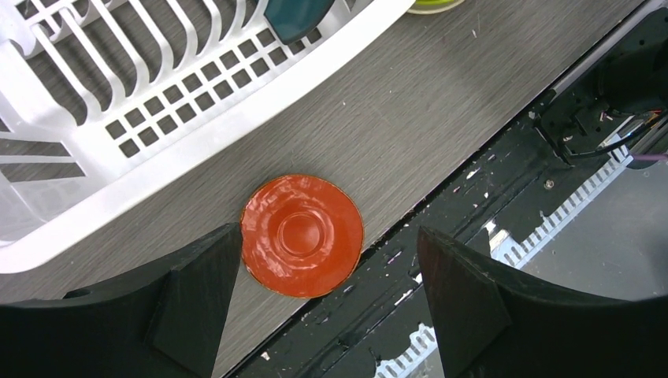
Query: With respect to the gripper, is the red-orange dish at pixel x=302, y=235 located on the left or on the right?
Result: Left
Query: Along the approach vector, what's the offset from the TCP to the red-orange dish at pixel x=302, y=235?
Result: 9.6 cm
